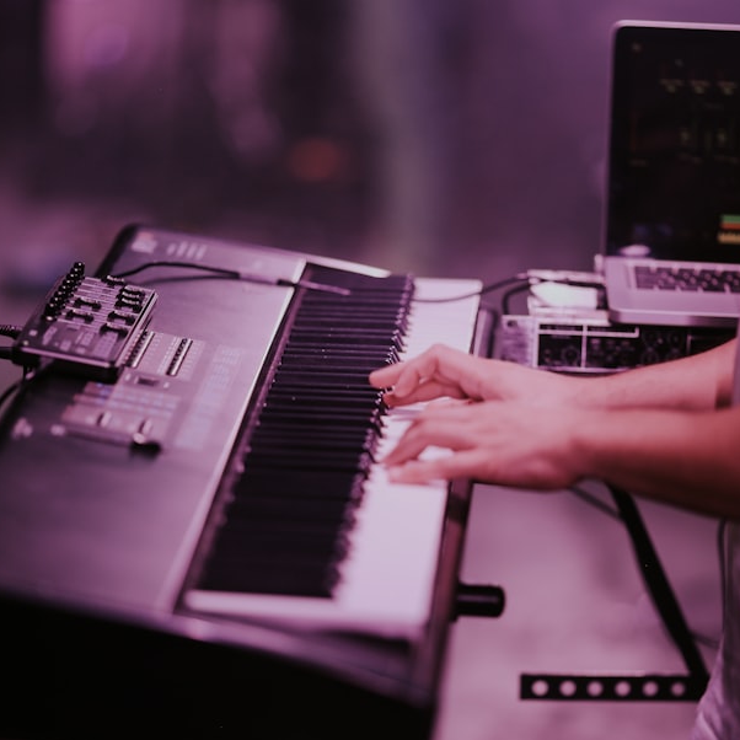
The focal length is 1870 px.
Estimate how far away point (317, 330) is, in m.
1.445
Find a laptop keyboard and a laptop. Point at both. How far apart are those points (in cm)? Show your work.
Laptop keyboard: at (688, 278), depth ~ 172.0 cm
Laptop: at (690, 164), depth ~ 182.1 cm
Offset across the image ~ 11.9 cm
Depth offset = 182.1 - 172.0 = 10.1 cm
Straight-line distance = sqrt(offset across the image**2 + depth offset**2) = sqrt(11.9**2 + 10.1**2) = 15.6 cm
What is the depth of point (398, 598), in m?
1.126
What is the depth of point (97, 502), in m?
1.175
